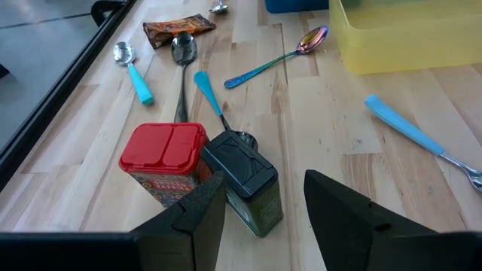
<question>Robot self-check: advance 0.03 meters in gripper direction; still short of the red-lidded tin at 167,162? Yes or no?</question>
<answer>yes</answer>
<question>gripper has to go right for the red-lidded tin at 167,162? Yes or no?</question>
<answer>no</answer>
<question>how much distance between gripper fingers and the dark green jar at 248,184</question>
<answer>about 4.9 centimeters</answer>
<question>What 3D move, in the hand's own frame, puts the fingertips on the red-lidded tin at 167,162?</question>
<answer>left: 6.6 centimeters, down: 2.4 centimeters and forward: 6.6 centimeters</answer>
